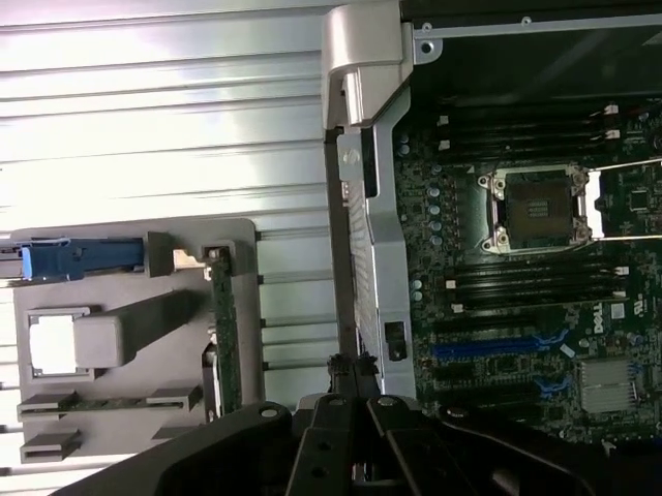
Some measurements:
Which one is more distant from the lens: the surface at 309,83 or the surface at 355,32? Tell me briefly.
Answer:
the surface at 309,83
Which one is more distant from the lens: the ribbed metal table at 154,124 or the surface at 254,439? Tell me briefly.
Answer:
the ribbed metal table at 154,124
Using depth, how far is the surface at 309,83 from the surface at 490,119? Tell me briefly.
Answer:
0.161 meters or so.
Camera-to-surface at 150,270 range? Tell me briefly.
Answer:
Roughly 0.325 meters.
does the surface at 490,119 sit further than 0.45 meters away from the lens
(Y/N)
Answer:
N
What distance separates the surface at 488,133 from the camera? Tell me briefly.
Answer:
About 0.349 meters.
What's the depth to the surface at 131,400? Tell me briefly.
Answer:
It's about 0.354 meters away.
